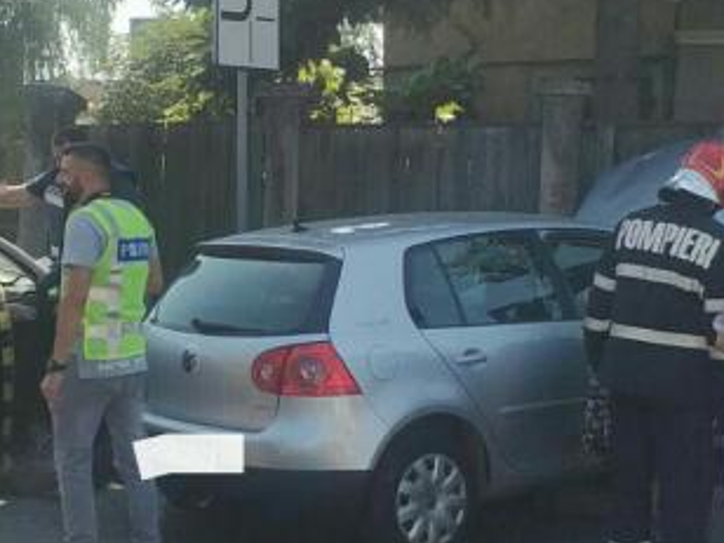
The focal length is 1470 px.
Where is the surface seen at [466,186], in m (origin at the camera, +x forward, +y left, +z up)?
(10.54, -0.75, 0.61)

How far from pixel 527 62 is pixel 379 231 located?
29.9 feet

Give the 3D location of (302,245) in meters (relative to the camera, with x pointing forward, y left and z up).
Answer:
(6.68, 0.27, 0.12)

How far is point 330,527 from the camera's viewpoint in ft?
22.3

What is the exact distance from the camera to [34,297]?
8.79m

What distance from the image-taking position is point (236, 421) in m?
6.37

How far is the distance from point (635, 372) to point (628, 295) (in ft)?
1.05

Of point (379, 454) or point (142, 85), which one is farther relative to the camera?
point (142, 85)

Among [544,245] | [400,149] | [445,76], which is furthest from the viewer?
[445,76]

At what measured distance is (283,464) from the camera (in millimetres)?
6210

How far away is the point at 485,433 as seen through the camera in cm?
668

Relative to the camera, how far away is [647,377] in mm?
6031

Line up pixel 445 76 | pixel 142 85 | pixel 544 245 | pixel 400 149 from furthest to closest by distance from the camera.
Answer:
pixel 142 85 → pixel 445 76 → pixel 400 149 → pixel 544 245

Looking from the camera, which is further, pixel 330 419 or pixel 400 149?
pixel 400 149

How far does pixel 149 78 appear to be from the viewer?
2561cm

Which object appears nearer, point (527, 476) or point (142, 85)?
point (527, 476)

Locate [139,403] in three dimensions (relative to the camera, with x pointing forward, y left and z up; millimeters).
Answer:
(6260, 947, -561)

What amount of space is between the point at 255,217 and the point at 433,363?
16.2ft

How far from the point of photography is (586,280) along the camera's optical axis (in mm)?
7414

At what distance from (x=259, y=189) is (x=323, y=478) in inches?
210

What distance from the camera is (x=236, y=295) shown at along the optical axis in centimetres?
670

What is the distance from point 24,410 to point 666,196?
4322mm

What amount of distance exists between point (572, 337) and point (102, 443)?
106 inches
